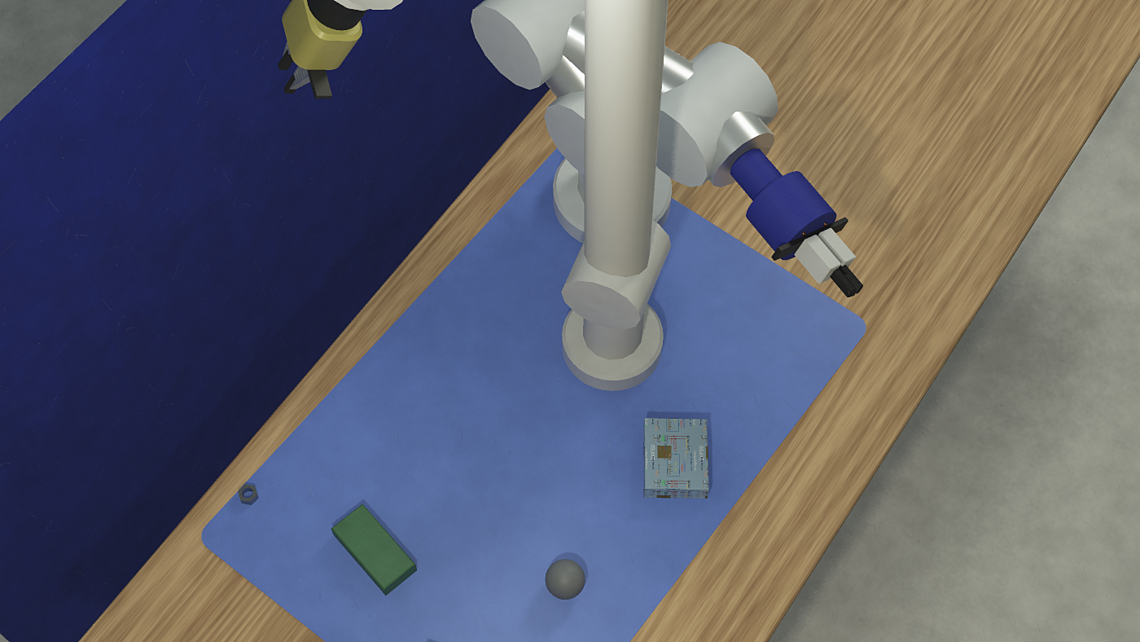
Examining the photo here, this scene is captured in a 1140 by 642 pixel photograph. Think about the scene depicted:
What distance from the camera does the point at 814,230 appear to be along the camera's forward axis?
1642 mm

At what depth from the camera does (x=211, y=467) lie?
2.382m

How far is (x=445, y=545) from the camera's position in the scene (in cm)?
168.9

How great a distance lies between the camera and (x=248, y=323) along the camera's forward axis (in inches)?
88.14

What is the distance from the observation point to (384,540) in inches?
65.64

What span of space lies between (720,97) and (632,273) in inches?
8.73

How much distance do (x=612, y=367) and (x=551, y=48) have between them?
363 millimetres

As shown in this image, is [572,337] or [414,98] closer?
[572,337]

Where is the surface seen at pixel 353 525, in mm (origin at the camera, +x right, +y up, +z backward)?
(-234, -221, -1676)

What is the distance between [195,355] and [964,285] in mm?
1040

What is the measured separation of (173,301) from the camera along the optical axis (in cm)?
201.7

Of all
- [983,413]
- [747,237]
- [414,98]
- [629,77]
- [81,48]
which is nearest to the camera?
[629,77]

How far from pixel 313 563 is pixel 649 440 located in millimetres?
391

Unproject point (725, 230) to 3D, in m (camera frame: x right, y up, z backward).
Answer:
(0.190, 0.110, -1.883)

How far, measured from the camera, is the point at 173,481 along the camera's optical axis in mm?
2296

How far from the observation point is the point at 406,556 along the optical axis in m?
1.659

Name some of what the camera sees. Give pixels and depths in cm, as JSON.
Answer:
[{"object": "block", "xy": [374, 549], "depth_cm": 166.2}, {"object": "nut", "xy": [247, 489], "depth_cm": 171.3}]
